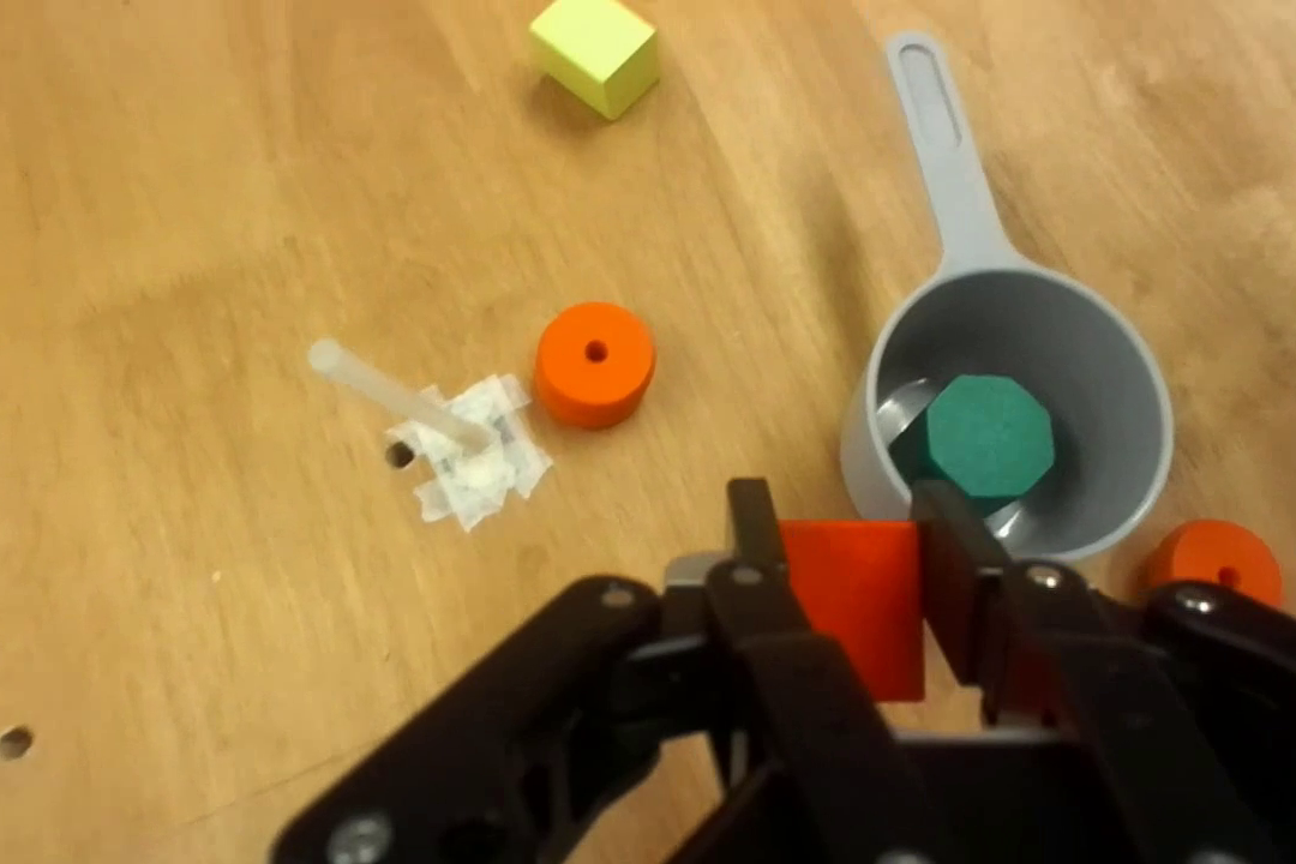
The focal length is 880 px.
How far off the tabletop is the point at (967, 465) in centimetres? 4.3 centimetres
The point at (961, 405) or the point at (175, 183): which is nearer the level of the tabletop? the point at (175, 183)
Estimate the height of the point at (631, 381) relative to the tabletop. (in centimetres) 2.0 centimetres
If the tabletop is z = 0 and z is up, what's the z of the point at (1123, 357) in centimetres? 5.5 centimetres
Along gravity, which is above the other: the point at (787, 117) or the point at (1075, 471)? the point at (1075, 471)
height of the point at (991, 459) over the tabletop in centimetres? 4.4 centimetres
